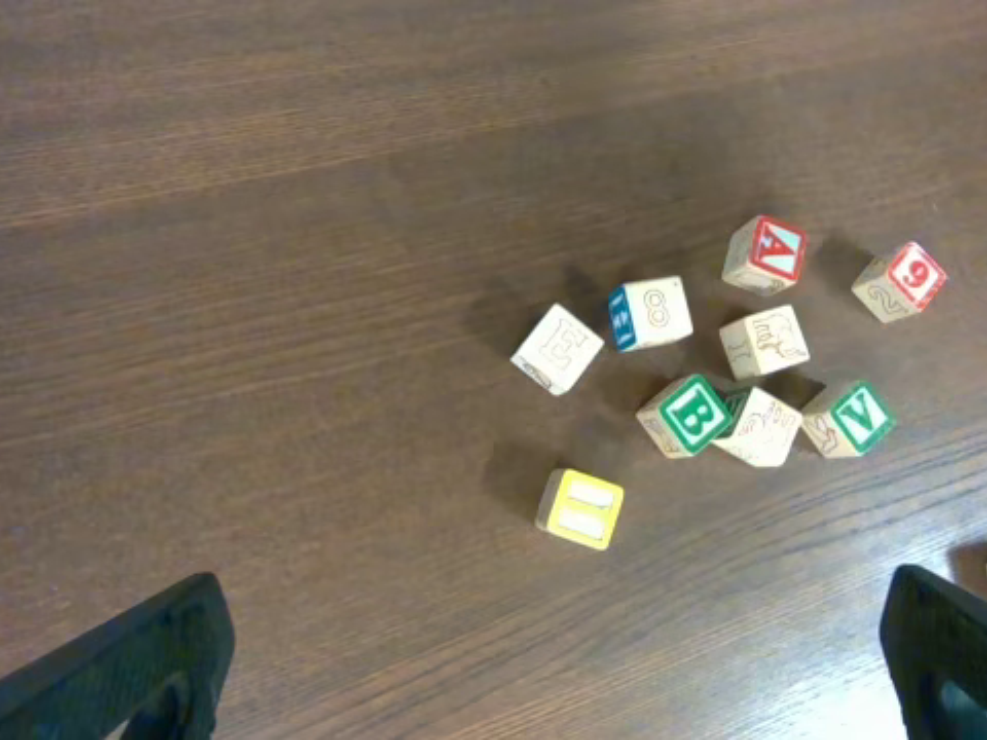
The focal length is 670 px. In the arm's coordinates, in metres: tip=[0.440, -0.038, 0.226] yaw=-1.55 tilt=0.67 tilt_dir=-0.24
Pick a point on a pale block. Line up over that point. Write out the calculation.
Pale block: at (562, 346)
Going straight down, the gripper lands at: (460, 530)
Error right in the picture ≈ 0.043 m
Error up in the picture ≈ 0.086 m
Picture right, in the arm's axes = (cos(yaw), sin(yaw)) = (cos(-1.55), sin(-1.55)) = (0.021, -1.000)
Picture up, in the arm's axes = (-sin(yaw), cos(yaw)) = (1.000, 0.021)
Move = error right × picture right + error up × picture up = 0.043 × (0.021, -1.000) + 0.086 × (1.000, 0.021) = (0.087, -0.041) m
Target = tip + move = (0.440, -0.038) + (0.087, -0.041) = (0.527, -0.079) m
Length of the move = √(0.087² + (-0.041)²) = 0.096 m
Lined up before the move (within 0.02 m)? 0.096 ≥ 0.02, so no
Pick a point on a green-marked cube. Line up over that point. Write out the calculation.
Green-marked cube: at (685, 418)
Going straight down, the gripper lands at: (460, 530)
Error right in the picture ≈ 0.105 m
Error up in the picture ≈ 0.054 m
Picture right, in the arm's axes = (cos(yaw), sin(yaw)) = (cos(-1.55), sin(-1.55)) = (0.021, -1.000)
Picture up, in the arm's axes = (-sin(yaw), cos(yaw)) = (1.000, 0.021)
Move = error right × picture right + error up × picture up = 0.105 × (0.021, -1.000) + 0.054 × (1.000, 0.021) = (0.056, -0.104) m
Target = tip + move = (0.440, -0.038) + (0.056, -0.104) = (0.496, -0.142) m
Length of the move = √(0.056² + (-0.104)²) = 0.118 m
Lined up before the move (within 0.02 m)? 0.118 ≥ 0.02, so no
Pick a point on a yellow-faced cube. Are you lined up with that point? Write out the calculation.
Yellow-faced cube: at (585, 500)
Going straight down, the gripper lands at: (460, 530)
Error right in the picture ≈ 0.054 m
Error up in the picture ≈ 0.015 m
Picture right, in the arm's axes = (cos(yaw), sin(yaw)) = (cos(-1.55), sin(-1.55)) = (0.021, -1.000)
Picture up, in the arm's axes = (-sin(yaw), cos(yaw)) = (1.000, 0.021)
Move = error right × picture right + error up × picture up = 0.054 × (0.021, -1.000) + 0.015 × (1.000, 0.021) = (0.016, -0.054) m
Target = tip + move = (0.440, -0.038) + (0.016, -0.054) = (0.456, -0.092) m
Length of the move = √(0.016² + (-0.054)²) = 0.056 m
Lined up (within 0.02 m)? 0.056 ≥ 0.02, so no
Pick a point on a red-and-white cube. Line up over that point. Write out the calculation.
Red-and-white cube: at (899, 280)
Going straight down, the gripper lands at: (460, 530)
Error right in the picture ≈ 0.234 m
Error up in the picture ≈ 0.135 m
Picture right, in the arm's axes = (cos(yaw), sin(yaw)) = (cos(-1.55), sin(-1.55)) = (0.021, -1.000)
Picture up, in the arm's axes = (-sin(yaw), cos(yaw)) = (1.000, 0.021)
Move = error right × picture right + error up × picture up = 0.234 × (0.021, -1.000) + 0.135 × (1.000, 0.021) = (0.140, -0.231) m
Target = tip + move = (0.440, -0.038) + (0.140, -0.231) = (0.580, -0.269) m
Length of the move = √(0.140² + (-0.231)²) = 0.270 m
Lined up before the move (within 0.02 m)? 0.270 ≥ 0.02, so no
